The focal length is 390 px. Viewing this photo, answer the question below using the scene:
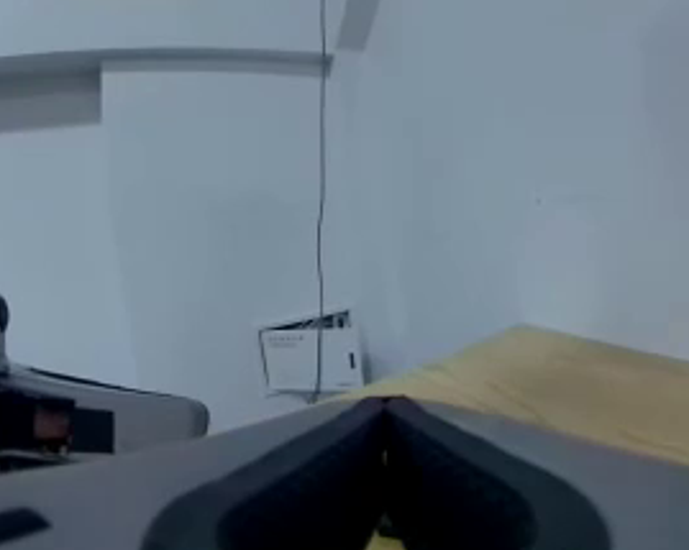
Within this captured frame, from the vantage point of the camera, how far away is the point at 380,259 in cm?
115.2

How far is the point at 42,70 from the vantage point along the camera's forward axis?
0.813 meters

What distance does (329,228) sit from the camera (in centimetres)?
113.7

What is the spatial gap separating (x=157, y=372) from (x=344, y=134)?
0.858 m

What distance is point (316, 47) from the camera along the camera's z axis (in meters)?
0.980

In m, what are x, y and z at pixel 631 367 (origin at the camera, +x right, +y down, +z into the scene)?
(0.408, 0.148, 0.475)

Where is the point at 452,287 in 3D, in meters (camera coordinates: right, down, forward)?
(0.255, 0.034, 0.903)

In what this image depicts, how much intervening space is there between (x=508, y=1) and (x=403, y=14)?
35.3 centimetres

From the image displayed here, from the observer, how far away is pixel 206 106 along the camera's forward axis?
0.952 metres

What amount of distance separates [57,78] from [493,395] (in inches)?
49.90

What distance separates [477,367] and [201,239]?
2.499ft

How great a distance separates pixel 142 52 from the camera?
836mm

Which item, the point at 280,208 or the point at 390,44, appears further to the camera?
the point at 280,208

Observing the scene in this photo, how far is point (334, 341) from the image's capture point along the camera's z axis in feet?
3.513

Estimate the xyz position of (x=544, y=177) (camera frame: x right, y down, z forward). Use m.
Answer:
(0.348, -0.163, 0.603)

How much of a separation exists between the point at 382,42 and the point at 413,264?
2.052ft

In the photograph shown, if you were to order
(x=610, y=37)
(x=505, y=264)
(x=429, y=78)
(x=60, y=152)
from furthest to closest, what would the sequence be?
(x=60, y=152) → (x=429, y=78) → (x=505, y=264) → (x=610, y=37)

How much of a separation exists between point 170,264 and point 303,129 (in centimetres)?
52.6

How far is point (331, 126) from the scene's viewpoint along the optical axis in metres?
1.093

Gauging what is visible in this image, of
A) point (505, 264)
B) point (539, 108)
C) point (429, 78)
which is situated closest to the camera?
point (539, 108)

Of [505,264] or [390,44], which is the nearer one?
[505,264]

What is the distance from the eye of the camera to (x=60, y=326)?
0.973m
